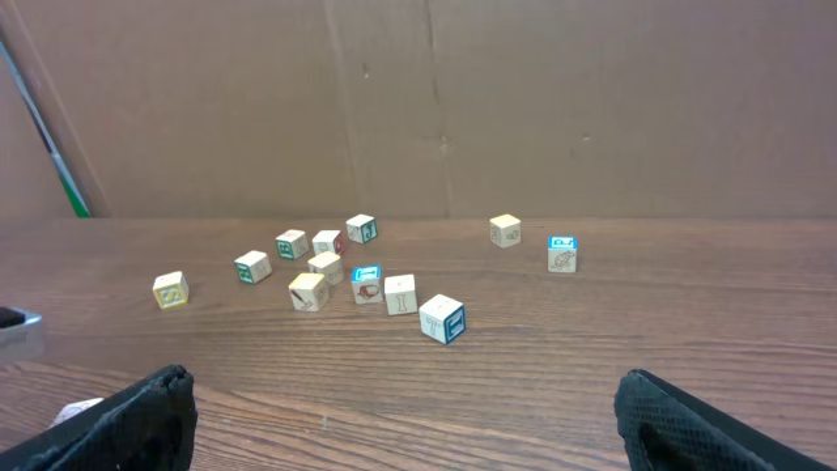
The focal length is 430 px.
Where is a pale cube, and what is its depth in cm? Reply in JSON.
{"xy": [309, 287], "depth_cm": 45.6}
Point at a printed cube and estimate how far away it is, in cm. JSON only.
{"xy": [442, 309], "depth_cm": 39.0}
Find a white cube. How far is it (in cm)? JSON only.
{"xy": [563, 255], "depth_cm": 46.6}
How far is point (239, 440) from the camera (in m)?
0.319
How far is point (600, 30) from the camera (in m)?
0.492
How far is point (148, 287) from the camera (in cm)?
56.9
